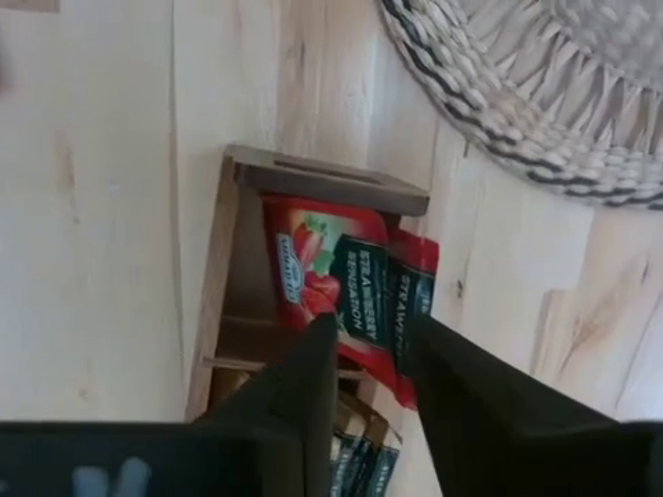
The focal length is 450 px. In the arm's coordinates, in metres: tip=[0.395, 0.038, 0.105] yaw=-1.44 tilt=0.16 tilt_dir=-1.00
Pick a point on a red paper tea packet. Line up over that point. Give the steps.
Red paper tea packet: at (326, 236)
Where the gripper would land: (331, 255)
Error right in the picture ≈ -0.001 m
Error up in the picture ≈ 0.006 m
Picture right, in the arm's axes = (cos(yaw), sin(yaw)) = (cos(-1.44), sin(-1.44)) = (0.130, -0.991)
Picture up, in the arm's axes = (-sin(yaw), cos(yaw)) = (0.991, 0.130)
Move = error right × picture right + error up × picture up = -0.001 × (0.130, -0.991) + 0.006 × (0.991, 0.130) = (0.006, 0.002) m
New position = tip + move = (0.395, 0.038) + (0.006, 0.002) = (0.401, 0.040) m
Distance to move = √(0.006² + 0.002²) = 0.006 m
Lined up before the move (within 0.02 m)? 0.006 < 0.02, so yes
